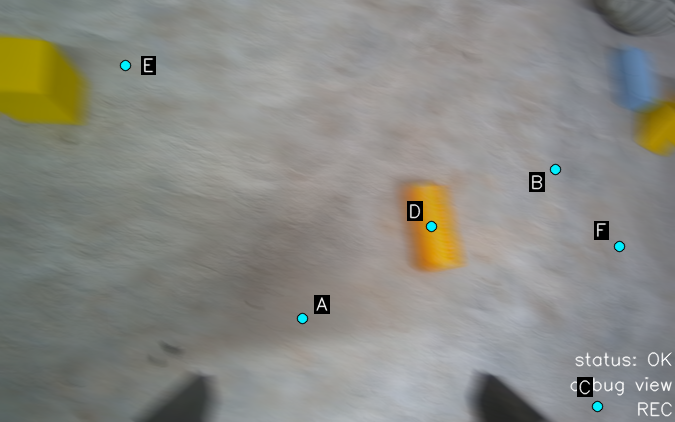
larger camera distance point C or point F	Point F.
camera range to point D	200mm.
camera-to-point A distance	180mm.
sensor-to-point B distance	260mm.
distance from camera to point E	196mm.
